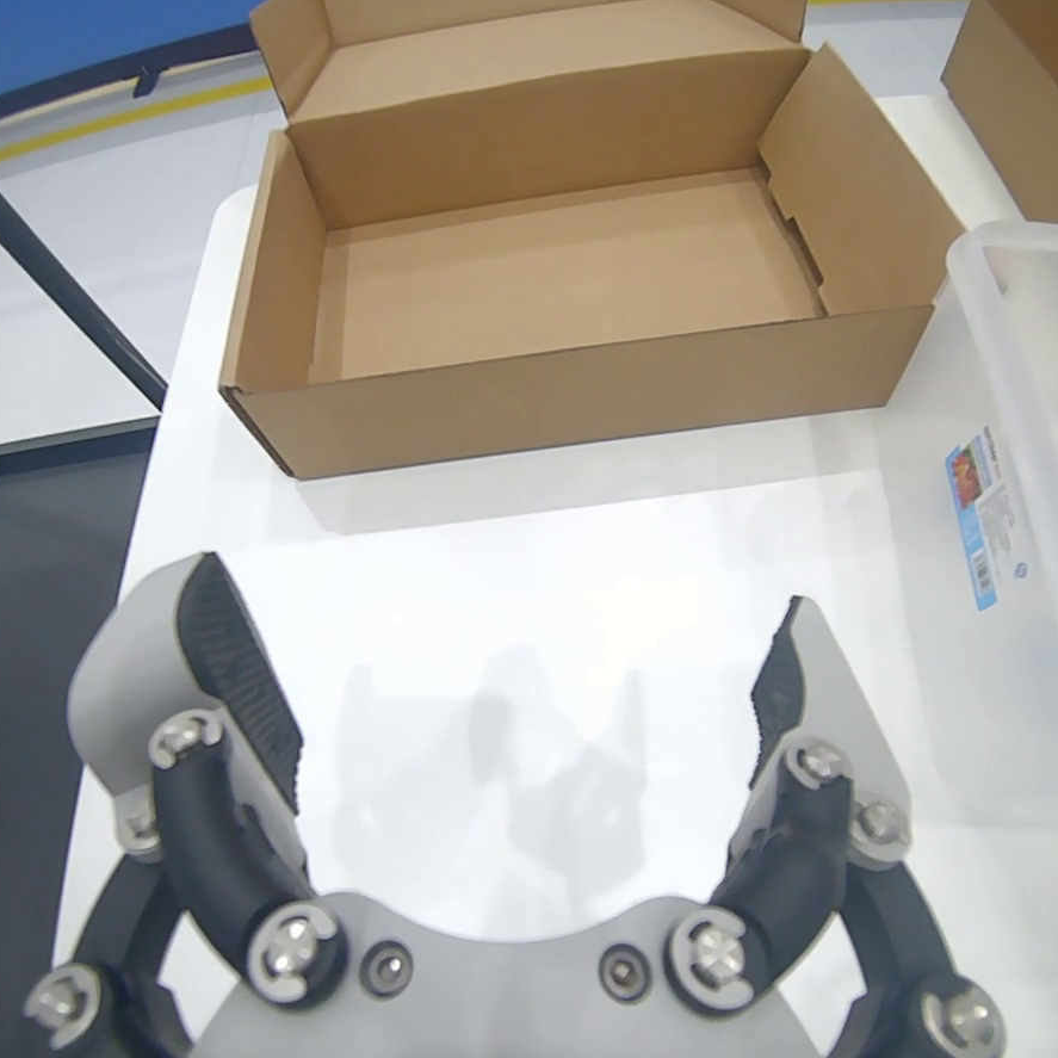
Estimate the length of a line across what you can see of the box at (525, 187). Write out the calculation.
True span ≈ 31.1 cm
Edge pixels: (253, 223), (898, 140)
Span in pixels = sqrt((898 - 253)^2 + (223 - 140)^2) = 650 px
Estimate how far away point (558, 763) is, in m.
0.224
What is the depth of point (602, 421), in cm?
26.4
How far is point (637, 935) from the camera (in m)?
0.062
